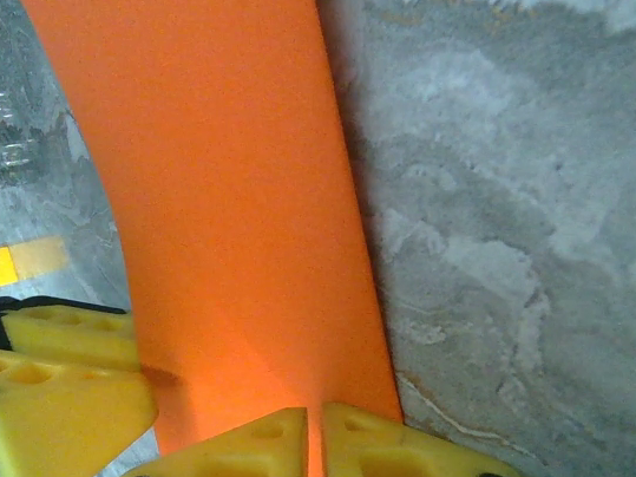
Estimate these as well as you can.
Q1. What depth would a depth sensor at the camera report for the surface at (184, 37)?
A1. approximately 8.8cm

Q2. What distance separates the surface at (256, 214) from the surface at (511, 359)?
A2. approximately 5.1cm

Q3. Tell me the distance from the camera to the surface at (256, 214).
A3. approximately 8.8cm

